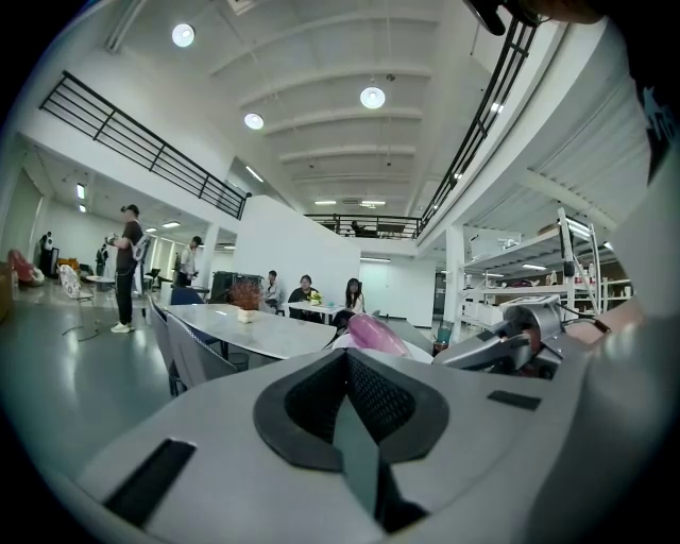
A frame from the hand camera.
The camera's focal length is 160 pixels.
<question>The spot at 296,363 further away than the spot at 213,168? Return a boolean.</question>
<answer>False</answer>
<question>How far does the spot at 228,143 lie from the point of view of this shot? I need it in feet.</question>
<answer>Somewhere near 8.8 ft.</answer>
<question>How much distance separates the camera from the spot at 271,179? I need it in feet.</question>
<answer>Looks like 9.6 ft.</answer>
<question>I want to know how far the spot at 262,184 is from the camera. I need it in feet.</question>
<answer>Around 9.6 ft.</answer>
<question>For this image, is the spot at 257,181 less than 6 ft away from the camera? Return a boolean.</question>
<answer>False</answer>
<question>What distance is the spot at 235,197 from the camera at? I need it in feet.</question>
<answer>Around 9.1 ft.</answer>
